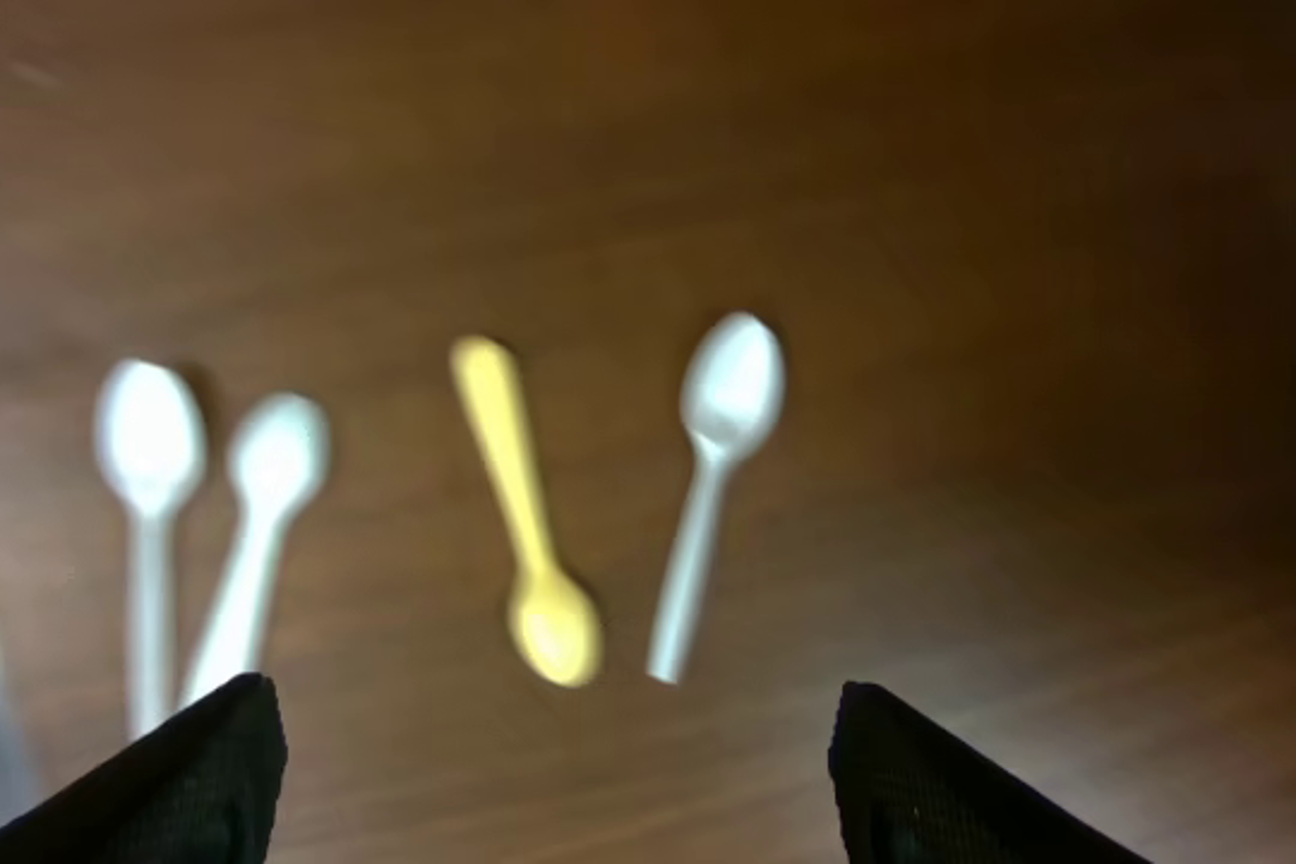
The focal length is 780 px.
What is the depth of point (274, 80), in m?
0.351
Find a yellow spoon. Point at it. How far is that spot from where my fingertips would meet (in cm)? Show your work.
Where the fingertips would meet: pixel (553, 715), depth ≈ 9.5 cm
Yellow spoon: pixel (553, 620), depth ≈ 35.1 cm
Ahead = object depth − fingertip depth = 35.1 − 9.5 = 25.6 cm
Right of the fingertips ≈ 0.0 cm
Down from the fingertips ≈ 5.1 cm
Total distance = √(ahead² + right² + down²) = √(25.6² + 0.0² + 5.1²) = 26.1 cm
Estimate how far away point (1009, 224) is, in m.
0.376
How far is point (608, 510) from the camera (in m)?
0.359
